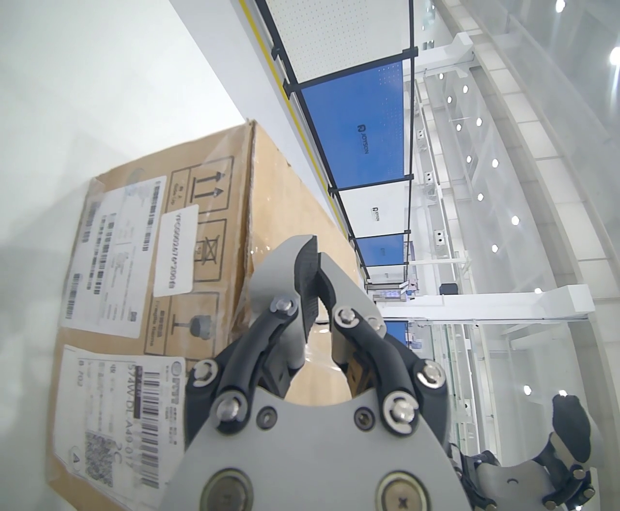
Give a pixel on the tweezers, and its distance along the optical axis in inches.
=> I can't find the tweezers in this picture.
